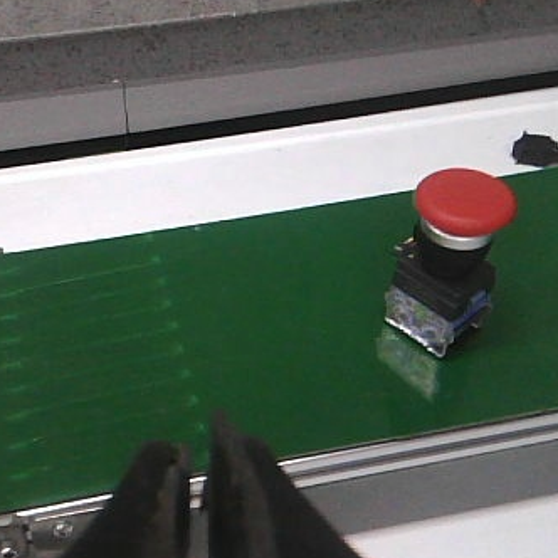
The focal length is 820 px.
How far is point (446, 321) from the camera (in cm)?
34.3
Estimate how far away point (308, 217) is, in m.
0.43
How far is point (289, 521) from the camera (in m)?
0.09
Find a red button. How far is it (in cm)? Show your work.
Location: (461, 202)
Edges: (415, 202), (515, 202)
Size in the image = 515 − 415 = 100 px
True size ≈ 3.6 cm
Depth = focal length × true size / size in the image = 820 × 3.6 / 100 = 29.5 cm
